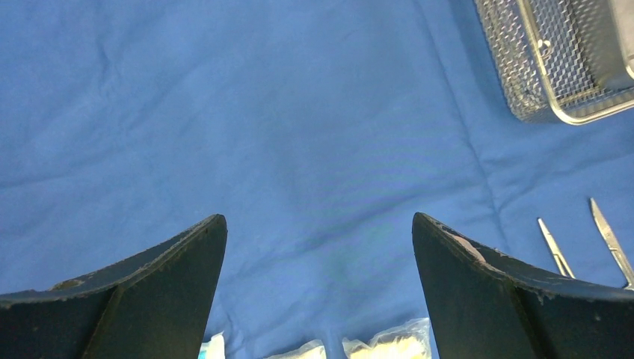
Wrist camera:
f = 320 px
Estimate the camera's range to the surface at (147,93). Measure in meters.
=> Close to 0.323 meters.
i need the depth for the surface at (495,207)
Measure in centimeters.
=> The camera is 34.3 centimeters from the surface at (495,207).
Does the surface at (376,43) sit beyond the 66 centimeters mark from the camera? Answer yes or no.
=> No.
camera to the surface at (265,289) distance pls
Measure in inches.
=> Roughly 13.2 inches.
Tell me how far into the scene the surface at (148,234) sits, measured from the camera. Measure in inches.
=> I'd say 13.0 inches.
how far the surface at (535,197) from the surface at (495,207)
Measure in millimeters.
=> It's about 46 millimeters.
